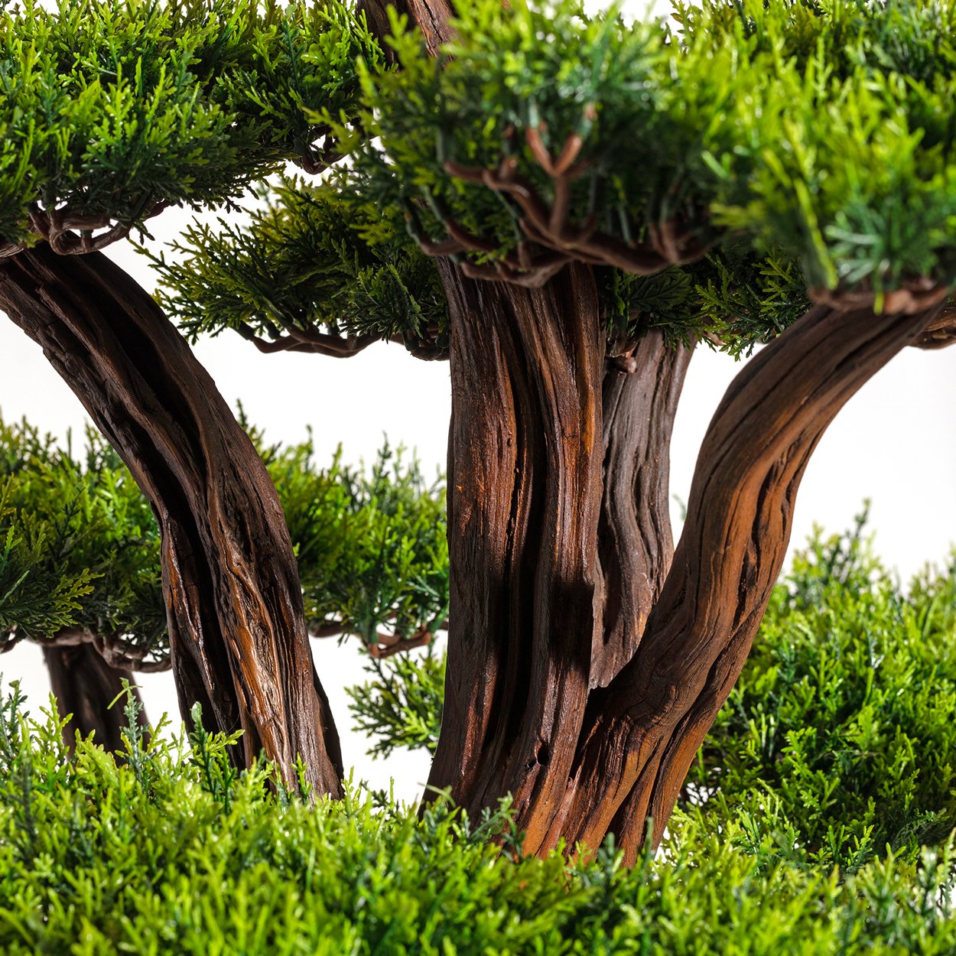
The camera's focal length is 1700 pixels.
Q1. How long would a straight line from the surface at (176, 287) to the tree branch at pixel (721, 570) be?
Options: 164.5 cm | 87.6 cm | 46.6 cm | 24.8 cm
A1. 24.8 cm

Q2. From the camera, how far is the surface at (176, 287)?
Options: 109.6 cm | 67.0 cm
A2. 67.0 cm

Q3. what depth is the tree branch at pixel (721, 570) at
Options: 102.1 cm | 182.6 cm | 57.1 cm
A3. 57.1 cm

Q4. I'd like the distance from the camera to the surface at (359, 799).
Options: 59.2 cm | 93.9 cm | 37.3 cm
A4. 59.2 cm

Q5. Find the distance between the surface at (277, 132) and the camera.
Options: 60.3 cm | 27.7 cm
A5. 60.3 cm

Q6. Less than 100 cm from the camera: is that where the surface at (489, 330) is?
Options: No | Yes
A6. Yes

